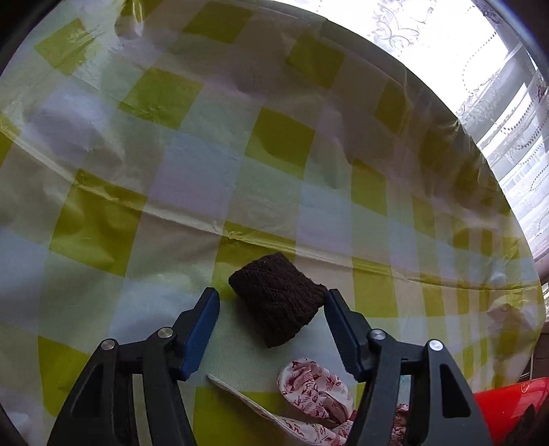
Input: Not the pixel distance, the real one: how far is the checked bench located at (x=213, y=171) from the dark brown knitted roll located at (x=278, y=302)? Reply in plain English.
Output: Roughly 0.101 meters.
Input: Not the pixel distance, the real one: how far is pixel (x=337, y=313) from pixel (x=361, y=334)? Reply in plain English.
Output: Roughly 0.019 meters.
Input: Not the pixel distance, the real one: how far is pixel (x=395, y=216) from pixel (x=262, y=75)? Reply in plain English.
Output: Roughly 0.210 meters.
Input: Not the pixel distance, the real one: how far is pixel (x=123, y=93) from pixel (x=166, y=166)? Reply in plain English.
Output: Roughly 0.077 meters.
Input: Could you estimate how far pixel (x=289, y=414) is from the camera? Reply in plain English.
Output: The depth is 0.099 meters.
Input: Can you tell how far the checked bench located at (x=213, y=171) is from the camera? Reply in plain English.
Output: 0.145 meters or so.
